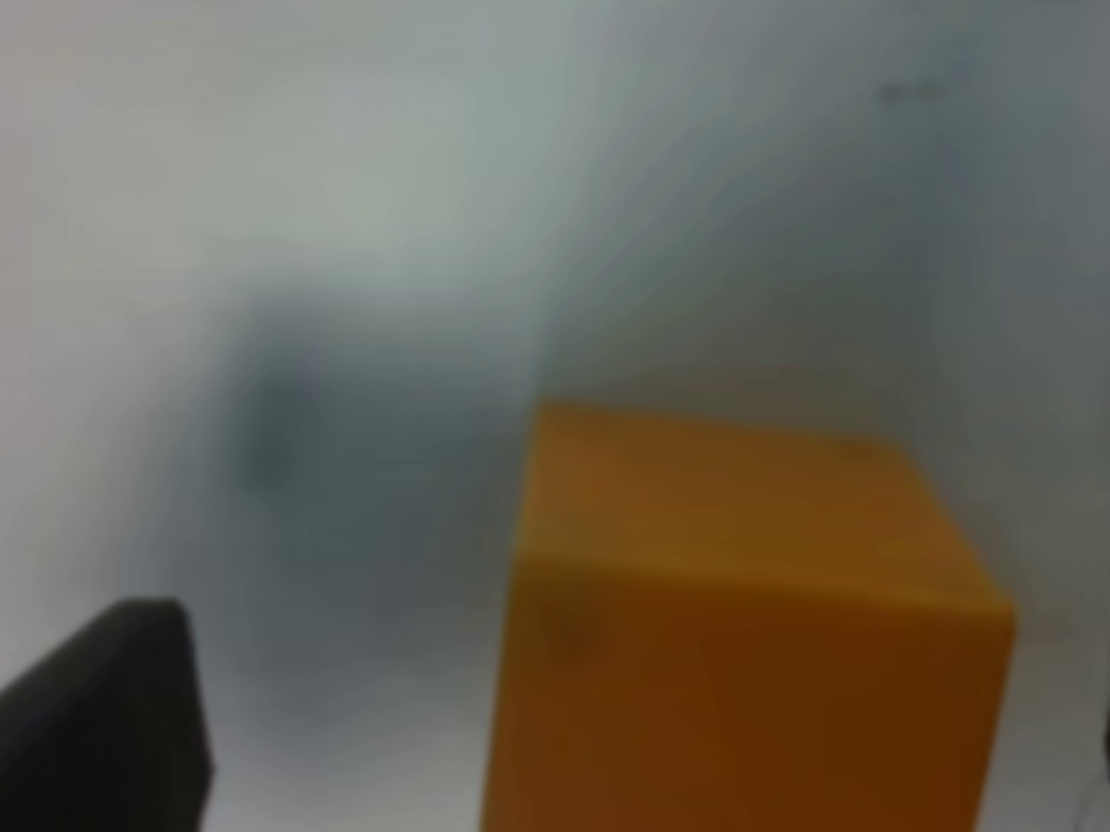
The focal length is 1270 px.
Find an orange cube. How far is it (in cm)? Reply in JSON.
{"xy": [737, 642], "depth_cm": 9.3}
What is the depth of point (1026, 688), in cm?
13.2
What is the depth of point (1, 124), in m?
0.122
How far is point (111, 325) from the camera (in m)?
0.125
